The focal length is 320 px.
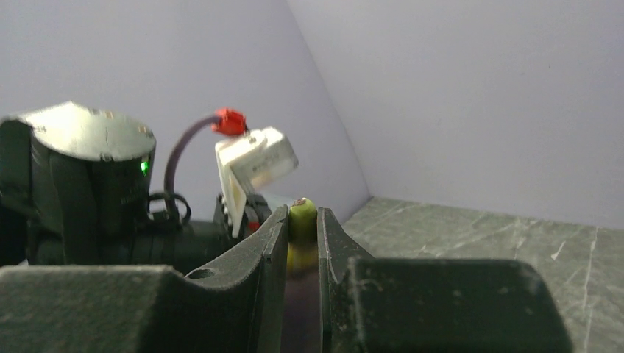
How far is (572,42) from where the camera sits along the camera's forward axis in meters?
0.437

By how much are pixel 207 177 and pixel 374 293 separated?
2.434ft

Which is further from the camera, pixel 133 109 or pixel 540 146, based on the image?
pixel 133 109

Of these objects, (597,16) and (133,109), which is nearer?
(597,16)

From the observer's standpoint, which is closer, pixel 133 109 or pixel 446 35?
pixel 446 35

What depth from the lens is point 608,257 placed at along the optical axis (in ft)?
1.566

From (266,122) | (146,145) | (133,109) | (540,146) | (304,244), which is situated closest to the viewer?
(304,244)

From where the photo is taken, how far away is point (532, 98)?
20.11 inches

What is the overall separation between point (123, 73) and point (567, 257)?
0.858 meters

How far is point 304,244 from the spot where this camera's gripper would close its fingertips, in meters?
0.018

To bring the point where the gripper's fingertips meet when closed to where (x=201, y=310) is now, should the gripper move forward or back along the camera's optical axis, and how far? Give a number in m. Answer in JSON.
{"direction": "back", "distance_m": 0.105}

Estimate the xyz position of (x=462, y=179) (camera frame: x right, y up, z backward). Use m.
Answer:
(0.320, -0.011, -0.703)

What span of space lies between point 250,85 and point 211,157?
19.8cm

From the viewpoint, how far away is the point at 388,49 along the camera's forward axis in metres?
0.670

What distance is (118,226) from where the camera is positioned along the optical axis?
18.9 centimetres

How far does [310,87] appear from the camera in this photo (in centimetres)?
86.3

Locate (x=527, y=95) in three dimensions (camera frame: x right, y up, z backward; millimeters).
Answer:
(341, 129, -515)

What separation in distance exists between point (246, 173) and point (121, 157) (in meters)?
0.070

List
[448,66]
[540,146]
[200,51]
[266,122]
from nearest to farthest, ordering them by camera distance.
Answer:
[540,146], [448,66], [200,51], [266,122]

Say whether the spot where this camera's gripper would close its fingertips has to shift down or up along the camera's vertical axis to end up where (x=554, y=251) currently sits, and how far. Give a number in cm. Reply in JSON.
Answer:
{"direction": "down", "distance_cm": 10.9}

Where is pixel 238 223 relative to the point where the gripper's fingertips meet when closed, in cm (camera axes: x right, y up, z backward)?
(-4.8, -1.5, -6.8)

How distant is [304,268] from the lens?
5.27 inches

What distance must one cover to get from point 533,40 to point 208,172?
0.655m

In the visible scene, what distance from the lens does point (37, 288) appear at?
32 millimetres

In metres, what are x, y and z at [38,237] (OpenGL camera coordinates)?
(-0.163, -0.036, -0.184)

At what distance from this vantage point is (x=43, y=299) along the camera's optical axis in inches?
1.24

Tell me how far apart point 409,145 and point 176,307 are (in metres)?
0.774
